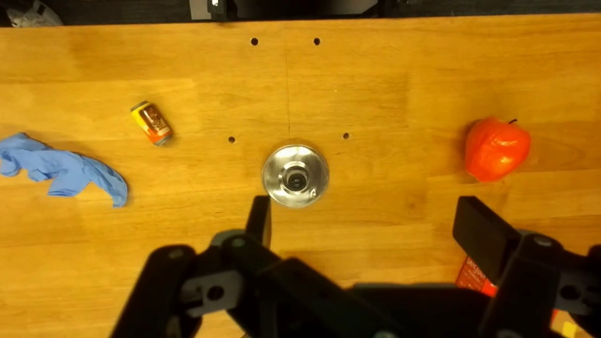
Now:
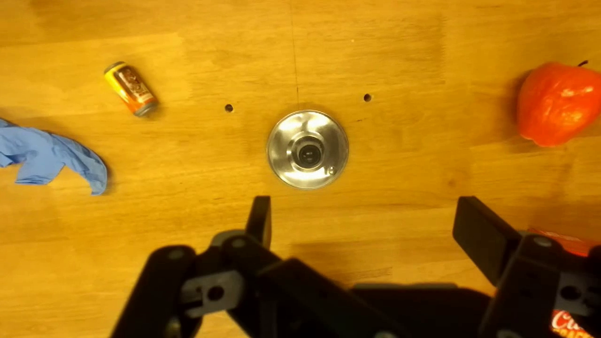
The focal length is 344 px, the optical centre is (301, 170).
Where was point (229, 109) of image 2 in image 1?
[232, 140]
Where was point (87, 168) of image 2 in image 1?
[110, 185]
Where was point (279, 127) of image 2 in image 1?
[273, 157]
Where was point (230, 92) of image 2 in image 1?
[234, 127]
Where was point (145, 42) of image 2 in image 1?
[165, 84]
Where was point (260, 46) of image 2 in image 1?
[260, 92]
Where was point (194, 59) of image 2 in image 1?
[204, 99]
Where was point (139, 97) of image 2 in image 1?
[159, 131]
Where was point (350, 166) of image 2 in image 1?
[329, 190]
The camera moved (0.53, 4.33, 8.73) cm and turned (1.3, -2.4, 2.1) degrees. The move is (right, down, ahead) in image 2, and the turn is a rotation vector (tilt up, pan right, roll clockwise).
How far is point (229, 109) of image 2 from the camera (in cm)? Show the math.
Match in image 1: (232, 140)
Lens distortion: small
Corrected for the turn = (232, 140) rotated by (-1.3, 2.4, -2.1) degrees = (246, 150)
Disparity in y = 150 - 109 = 41 px
Pixels from centre = 150 - 170 = -20 px
Depth = (focal length * move down - pixels from centre * move ahead) / disparity = (344 * 4.33 - (-20) * 8.73) / 41 = (1489.52 - (-174.6)) / 41 = 1664.12 / 41 = 40.6 cm
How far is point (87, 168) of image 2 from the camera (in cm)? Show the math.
Match in image 1: (110, 185)
Lens distortion: small
Corrected for the turn = (110, 185) rotated by (-1.3, 2.4, -2.1) degrees = (129, 199)
Disparity in x = 129 - 87 = 42 px
Pixels from centre = 129 - 301 = -172 px
Depth = (focal length * move right - pixels from centre * move ahead) / disparity = (344 * 0.53 - (-172) * 8.73) / 42 = (182.32 - (-1501.56)) / 42 = 1683.88 / 42 = 40.1 cm
